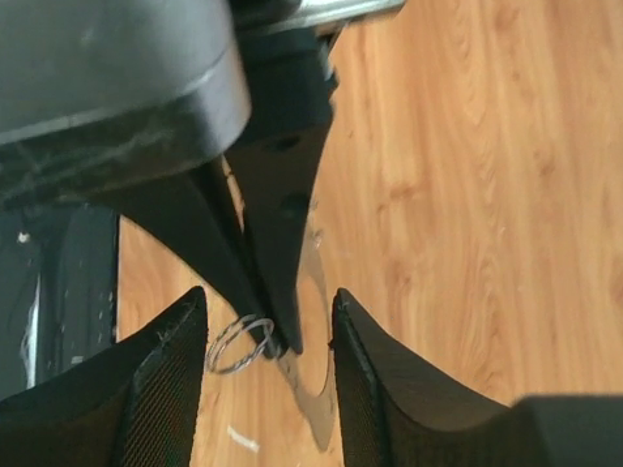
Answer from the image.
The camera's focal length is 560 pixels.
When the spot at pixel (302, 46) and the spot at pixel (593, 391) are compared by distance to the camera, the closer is the spot at pixel (302, 46).
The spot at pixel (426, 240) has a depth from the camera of 23 inches.
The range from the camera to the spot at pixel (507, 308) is 23 inches.
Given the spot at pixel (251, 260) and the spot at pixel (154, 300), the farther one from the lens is the spot at pixel (154, 300).
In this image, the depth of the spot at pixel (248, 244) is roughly 6 inches.
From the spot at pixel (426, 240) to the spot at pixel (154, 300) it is 11 inches.
